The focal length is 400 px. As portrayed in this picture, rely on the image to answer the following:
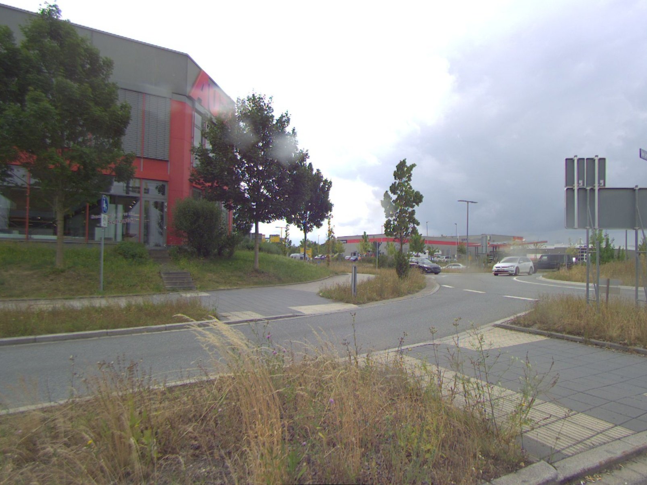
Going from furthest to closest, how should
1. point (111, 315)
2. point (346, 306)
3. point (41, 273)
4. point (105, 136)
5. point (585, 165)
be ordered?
point (105, 136), point (41, 273), point (346, 306), point (585, 165), point (111, 315)

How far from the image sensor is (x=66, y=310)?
921cm

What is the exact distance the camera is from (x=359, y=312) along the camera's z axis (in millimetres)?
10235

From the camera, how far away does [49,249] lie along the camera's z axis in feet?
57.0

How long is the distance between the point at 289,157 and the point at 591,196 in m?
12.0

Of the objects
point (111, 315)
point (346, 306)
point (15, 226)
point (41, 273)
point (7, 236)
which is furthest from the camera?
point (15, 226)

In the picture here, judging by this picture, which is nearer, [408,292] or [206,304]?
[206,304]

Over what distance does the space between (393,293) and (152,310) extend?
8.30m

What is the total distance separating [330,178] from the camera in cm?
3189

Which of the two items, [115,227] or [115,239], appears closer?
[115,239]

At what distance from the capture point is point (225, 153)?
54.3ft

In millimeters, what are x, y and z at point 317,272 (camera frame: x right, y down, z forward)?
(-334, 1647, 22983)

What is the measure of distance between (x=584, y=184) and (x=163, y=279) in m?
13.4

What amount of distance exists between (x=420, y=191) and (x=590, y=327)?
1381 centimetres

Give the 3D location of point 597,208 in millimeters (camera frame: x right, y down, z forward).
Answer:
(6130, -729, 8775)

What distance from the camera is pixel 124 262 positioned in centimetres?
1679

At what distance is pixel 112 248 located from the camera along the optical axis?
64.2 ft

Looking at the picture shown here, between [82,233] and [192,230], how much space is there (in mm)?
5469

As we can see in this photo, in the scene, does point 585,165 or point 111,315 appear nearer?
point 111,315

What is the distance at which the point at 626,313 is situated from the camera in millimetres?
7009

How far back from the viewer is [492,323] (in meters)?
7.87

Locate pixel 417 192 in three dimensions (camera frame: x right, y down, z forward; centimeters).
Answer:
(479, -243, 2020)

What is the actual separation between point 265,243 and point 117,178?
26333 millimetres
